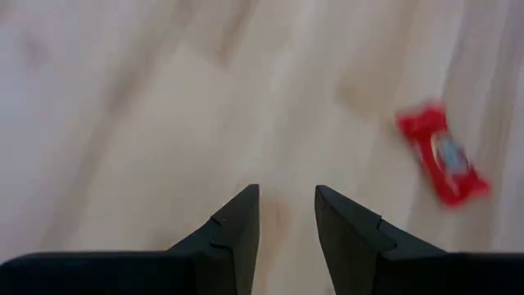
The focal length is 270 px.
Check whether the candy near [457, 181] lies right of the TCP.
Answer: yes
the depth at the candy near [457, 181], in millimetres?
Answer: 205 mm
